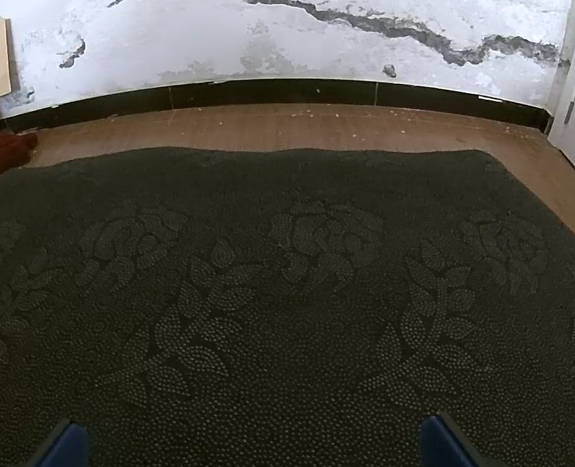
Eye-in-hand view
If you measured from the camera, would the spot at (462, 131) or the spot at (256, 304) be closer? The closer one is the spot at (256, 304).
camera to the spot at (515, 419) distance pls It's about 0.21 meters away.
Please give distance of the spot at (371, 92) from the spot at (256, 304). Somewhere around 1.45 meters.
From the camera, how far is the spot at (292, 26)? About 1.37 meters.
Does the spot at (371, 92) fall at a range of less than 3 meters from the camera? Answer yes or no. yes
